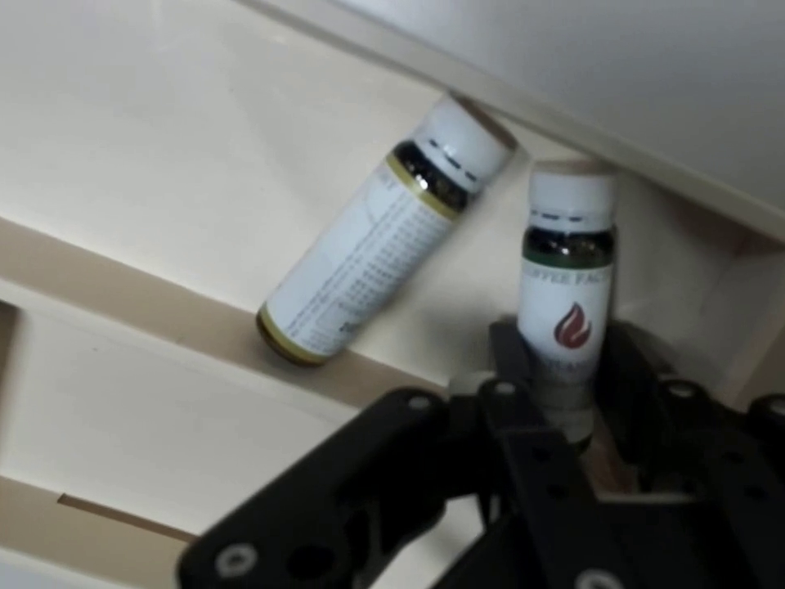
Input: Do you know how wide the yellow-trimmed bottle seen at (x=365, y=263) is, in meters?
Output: about 0.025 meters
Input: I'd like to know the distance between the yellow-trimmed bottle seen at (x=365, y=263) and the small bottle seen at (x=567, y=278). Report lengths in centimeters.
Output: about 4.9 centimeters
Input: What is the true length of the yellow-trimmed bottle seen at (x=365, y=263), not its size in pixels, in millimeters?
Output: about 80 millimeters
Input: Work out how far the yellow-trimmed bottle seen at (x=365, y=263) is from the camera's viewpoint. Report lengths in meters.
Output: about 0.148 meters
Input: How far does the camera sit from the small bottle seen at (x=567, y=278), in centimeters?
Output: about 14.3 centimeters
